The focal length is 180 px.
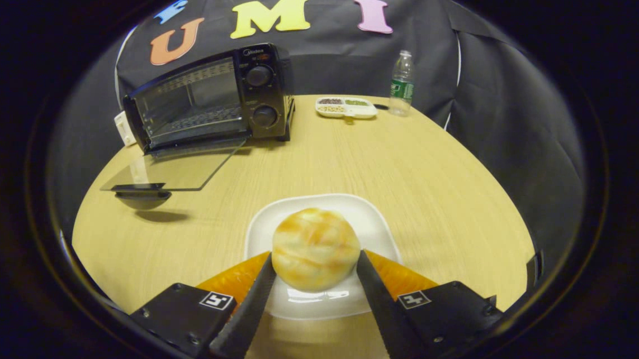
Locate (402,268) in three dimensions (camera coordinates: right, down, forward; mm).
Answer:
(60, 71, 102)

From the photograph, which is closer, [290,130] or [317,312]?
[317,312]

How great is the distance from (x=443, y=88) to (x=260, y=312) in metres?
1.062

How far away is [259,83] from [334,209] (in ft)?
0.747

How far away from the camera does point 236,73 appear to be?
8.06 inches

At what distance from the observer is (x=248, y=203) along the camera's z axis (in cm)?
20.5

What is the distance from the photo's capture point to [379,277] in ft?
0.312

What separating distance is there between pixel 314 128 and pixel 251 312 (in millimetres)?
357

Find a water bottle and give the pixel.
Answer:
(401,82)

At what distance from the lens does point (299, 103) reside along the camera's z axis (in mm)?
500

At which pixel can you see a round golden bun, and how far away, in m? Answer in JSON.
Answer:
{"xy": [315, 247], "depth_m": 0.117}

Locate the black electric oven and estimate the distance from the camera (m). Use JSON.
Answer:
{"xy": [207, 97], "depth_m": 0.411}

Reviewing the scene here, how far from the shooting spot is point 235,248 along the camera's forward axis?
0.514 ft

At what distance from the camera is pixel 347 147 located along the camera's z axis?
0.298m

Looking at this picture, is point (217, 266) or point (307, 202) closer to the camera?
point (217, 266)

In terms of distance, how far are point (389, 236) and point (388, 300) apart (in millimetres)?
96

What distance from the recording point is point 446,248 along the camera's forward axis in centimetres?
14.5

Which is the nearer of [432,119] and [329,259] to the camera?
[329,259]

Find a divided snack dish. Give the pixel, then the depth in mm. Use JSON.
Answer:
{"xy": [345, 107], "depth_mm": 418}

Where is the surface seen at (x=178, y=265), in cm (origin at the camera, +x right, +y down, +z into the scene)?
(-15.9, 10.9, 13.0)

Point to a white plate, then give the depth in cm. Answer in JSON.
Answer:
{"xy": [369, 220], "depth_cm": 18.1}

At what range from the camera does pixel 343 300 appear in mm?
112
